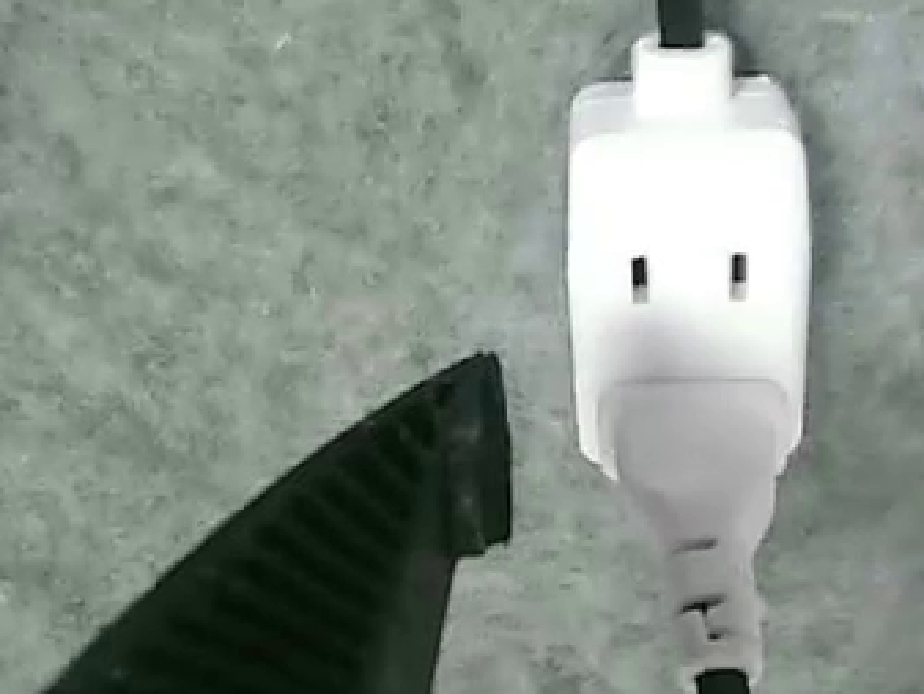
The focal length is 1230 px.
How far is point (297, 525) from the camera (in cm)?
10.0
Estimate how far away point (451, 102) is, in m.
0.162
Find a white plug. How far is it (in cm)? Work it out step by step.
Position in the image: (689, 163)
Edge pixels: (574, 356), (804, 356)
Size in pixels = 804 − 574 = 230 px
Real size ≈ 2.9 cm
Distance = focal length × real size ÷ size in pixels = 1230 × 2.9 ÷ 230 = 15.5 cm
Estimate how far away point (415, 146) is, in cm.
16.5
